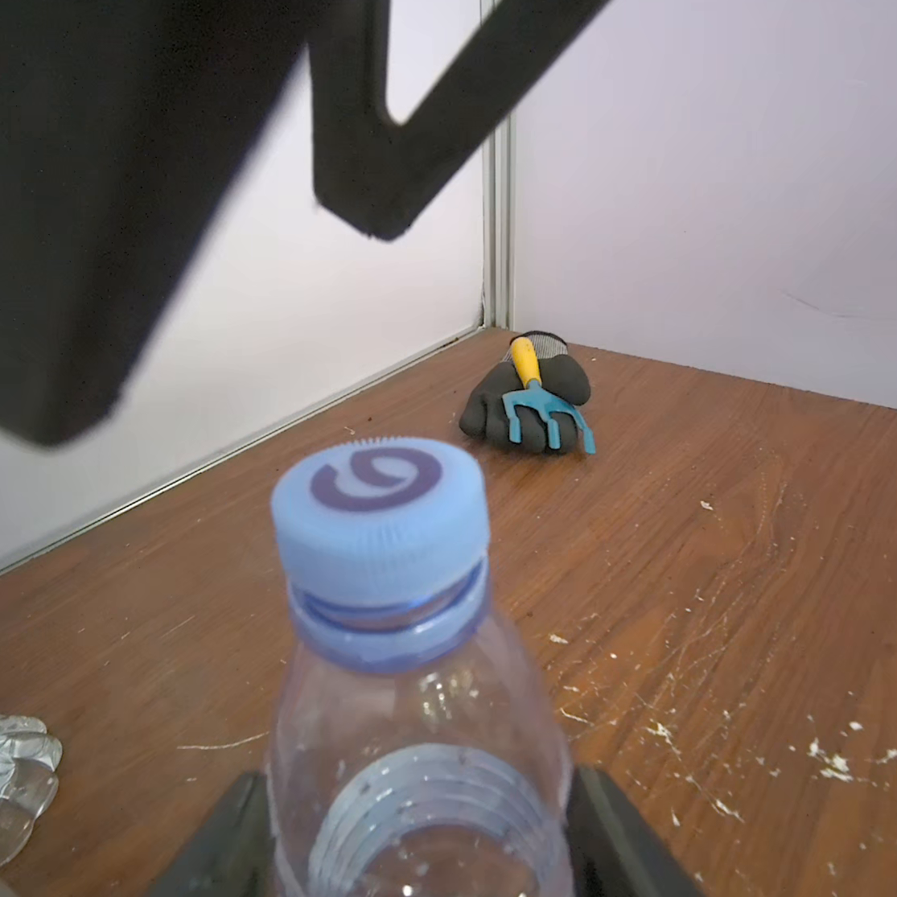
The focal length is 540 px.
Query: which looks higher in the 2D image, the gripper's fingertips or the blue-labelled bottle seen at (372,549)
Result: The blue-labelled bottle seen at (372,549)
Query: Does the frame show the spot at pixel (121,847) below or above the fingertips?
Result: Below
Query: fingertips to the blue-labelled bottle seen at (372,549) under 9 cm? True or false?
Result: True
